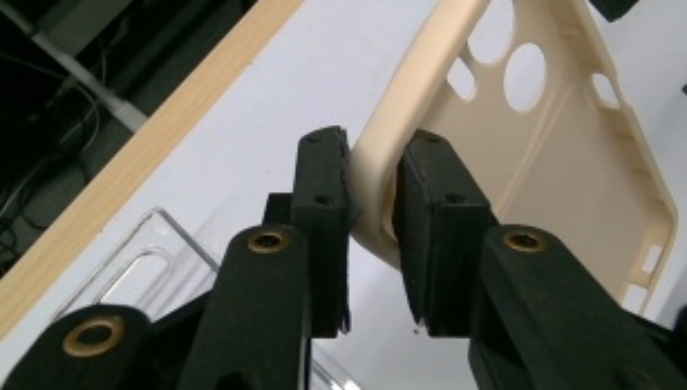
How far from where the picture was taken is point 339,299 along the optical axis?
0.09 m

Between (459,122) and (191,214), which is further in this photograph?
(191,214)

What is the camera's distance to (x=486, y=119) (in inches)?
5.39

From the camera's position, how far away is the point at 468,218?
0.08 meters

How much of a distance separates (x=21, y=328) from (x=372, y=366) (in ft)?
0.99

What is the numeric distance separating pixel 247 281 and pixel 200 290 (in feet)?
0.93

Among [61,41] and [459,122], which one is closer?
[459,122]

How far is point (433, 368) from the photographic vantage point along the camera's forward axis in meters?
0.26

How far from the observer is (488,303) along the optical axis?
0.258 ft

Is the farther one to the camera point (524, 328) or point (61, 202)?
point (61, 202)

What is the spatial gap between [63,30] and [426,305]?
1703mm

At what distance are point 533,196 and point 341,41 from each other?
11.60 inches

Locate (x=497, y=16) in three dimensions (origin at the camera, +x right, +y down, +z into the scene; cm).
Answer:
(11.6, -13.3, 35.8)

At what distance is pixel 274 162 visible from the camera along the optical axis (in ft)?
1.23

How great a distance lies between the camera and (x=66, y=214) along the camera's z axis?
1.567 feet

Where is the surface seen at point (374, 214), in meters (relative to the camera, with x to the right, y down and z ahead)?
(0.006, 0.004, 0.100)

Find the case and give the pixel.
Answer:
(535, 146)

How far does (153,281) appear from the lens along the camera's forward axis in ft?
1.18
